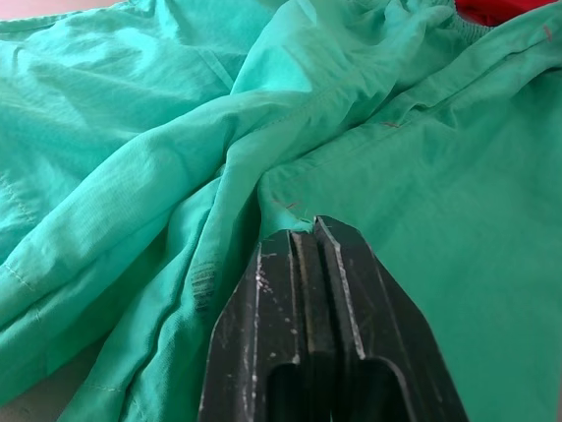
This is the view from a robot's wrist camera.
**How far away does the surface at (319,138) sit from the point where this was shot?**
14.6 centimeters.

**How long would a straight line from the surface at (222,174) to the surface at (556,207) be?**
16.7 centimeters.

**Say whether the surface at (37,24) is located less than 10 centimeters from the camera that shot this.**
No.

